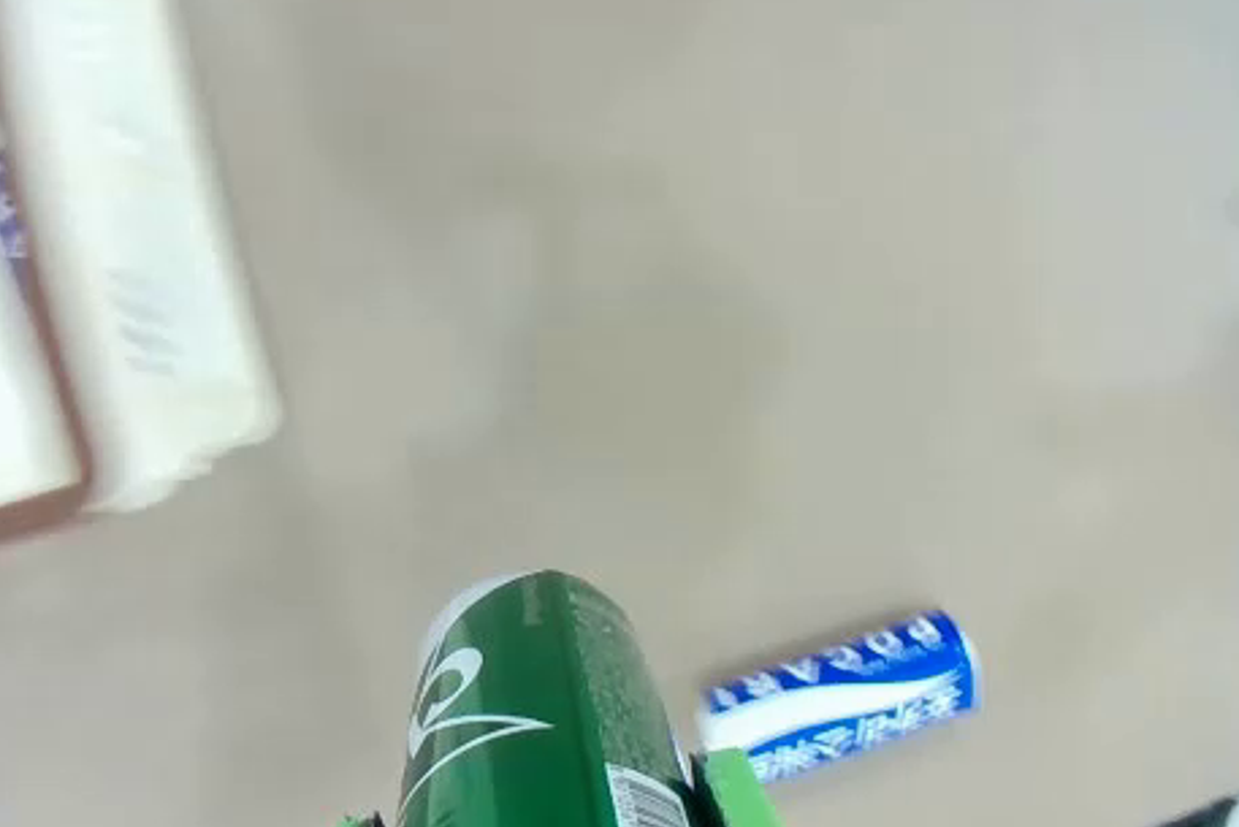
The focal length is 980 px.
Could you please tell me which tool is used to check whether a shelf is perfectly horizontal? A spirit level.
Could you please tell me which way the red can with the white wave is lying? The can with the white wave is actually blue, and it is lying on its side.
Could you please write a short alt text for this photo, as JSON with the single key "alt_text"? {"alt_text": "A green can held in a gripper above a plain surface, with another can lying nearby and blurry pale items at the left edge."}
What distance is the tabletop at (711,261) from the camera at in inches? Roughly 17 in.
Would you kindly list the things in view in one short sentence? In view are a green can between gripper fingers, a blue and white can, some blurry whitish items with a brownish edge at the left, a dark item at the lower right corner and a plain beige-grey surface.
